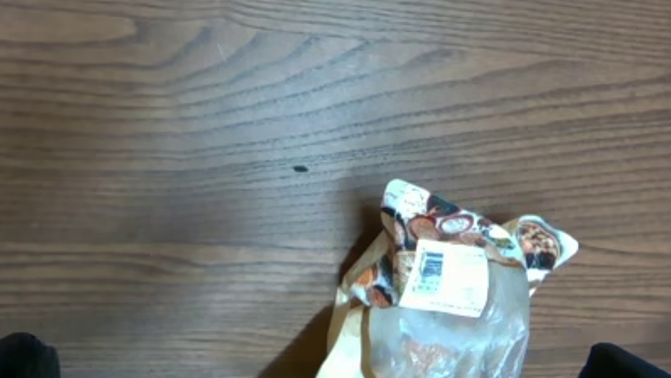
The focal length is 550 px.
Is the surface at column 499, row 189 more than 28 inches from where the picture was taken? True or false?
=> False
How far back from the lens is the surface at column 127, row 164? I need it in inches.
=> ~11.6 inches
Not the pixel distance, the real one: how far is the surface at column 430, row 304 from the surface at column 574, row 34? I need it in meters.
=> ~0.207 meters
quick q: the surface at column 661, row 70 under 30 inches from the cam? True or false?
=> True
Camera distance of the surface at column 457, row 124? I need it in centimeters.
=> ~34.6 centimeters
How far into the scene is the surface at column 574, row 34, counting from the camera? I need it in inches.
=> ~14.3 inches
